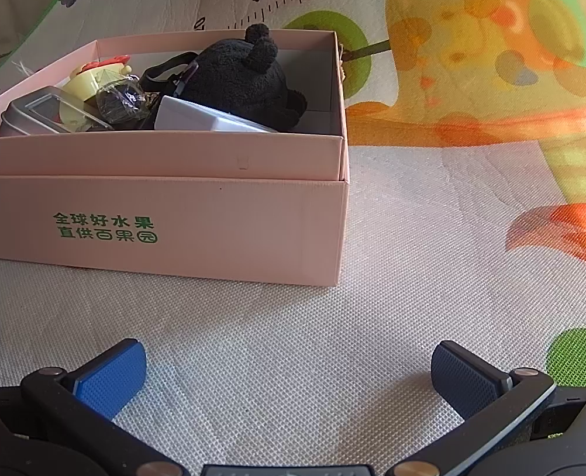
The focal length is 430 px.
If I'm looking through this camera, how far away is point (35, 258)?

About 0.186 m

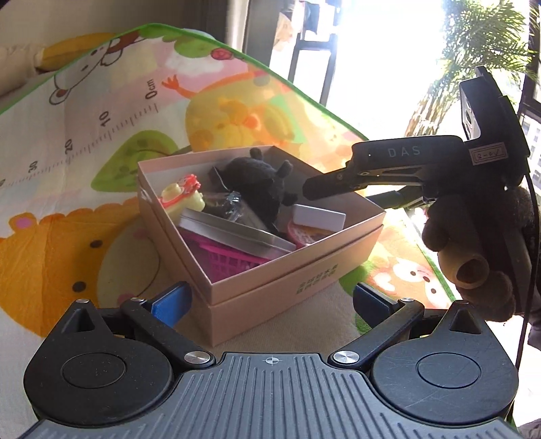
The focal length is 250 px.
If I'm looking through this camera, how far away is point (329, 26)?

About 1.905 m

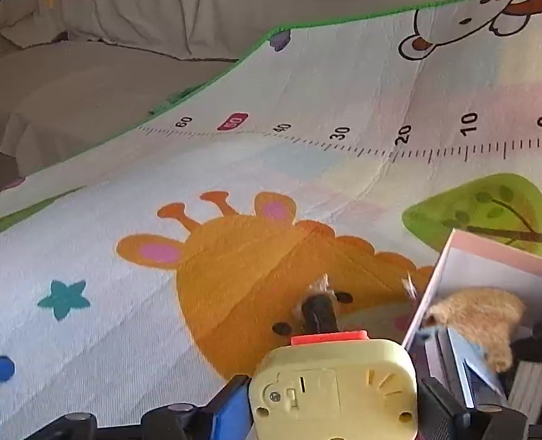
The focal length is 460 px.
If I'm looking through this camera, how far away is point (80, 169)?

About 0.733 m

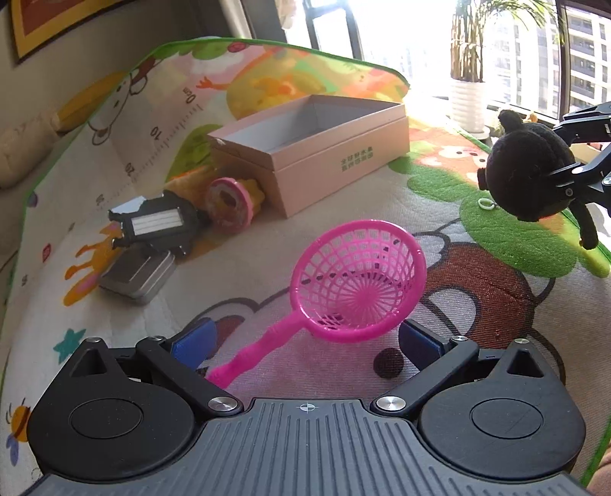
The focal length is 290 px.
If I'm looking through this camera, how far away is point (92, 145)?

About 0.531 m

